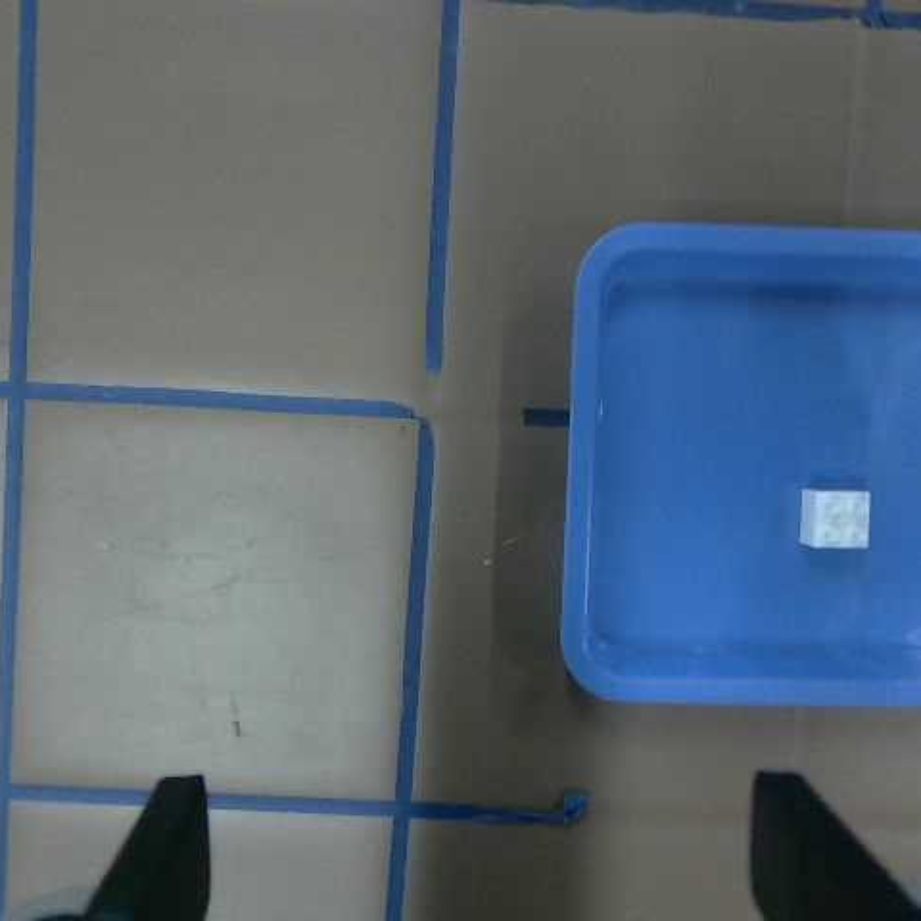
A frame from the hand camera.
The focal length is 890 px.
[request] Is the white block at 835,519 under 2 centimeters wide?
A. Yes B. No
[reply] B
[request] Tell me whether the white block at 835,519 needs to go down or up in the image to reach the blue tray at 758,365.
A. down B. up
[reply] B
